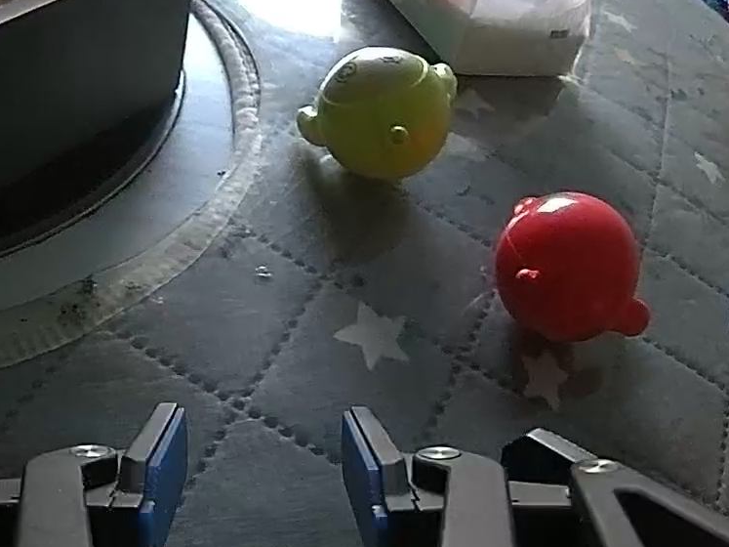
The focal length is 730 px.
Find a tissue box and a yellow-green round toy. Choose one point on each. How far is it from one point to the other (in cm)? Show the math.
Tissue box: pixel (470, 42), depth ≈ 32.7 cm
Yellow-green round toy: pixel (379, 112), depth ≈ 24.2 cm
Offset across the image ≈ 7.8 cm
Depth offset = 32.7 - 24.2 = 8.5 cm
Total distance = √(offset across the image² + depth offset²) = √(7.8² + 8.5²) = 11.5 cm
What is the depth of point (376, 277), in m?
0.244
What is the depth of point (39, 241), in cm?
23.3
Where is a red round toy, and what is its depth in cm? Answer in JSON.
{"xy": [563, 249], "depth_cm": 20.8}
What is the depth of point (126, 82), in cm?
26.7
